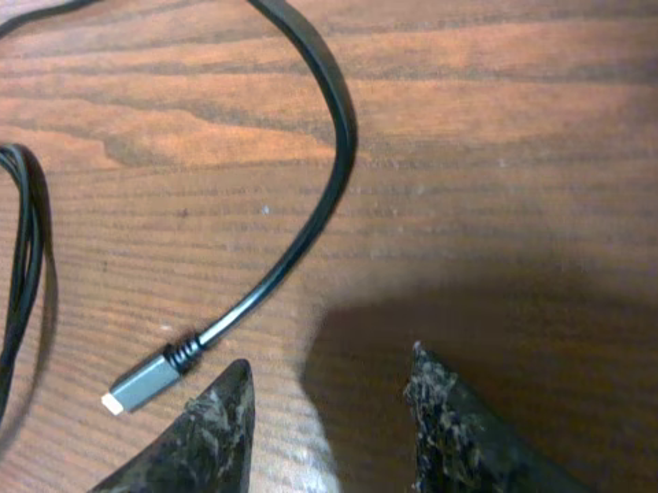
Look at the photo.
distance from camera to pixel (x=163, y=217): 14.2 cm.
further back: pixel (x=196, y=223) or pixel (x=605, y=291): Pixel (x=196, y=223).
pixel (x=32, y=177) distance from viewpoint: 18.1 cm.
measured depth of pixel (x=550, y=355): 8.8 cm.
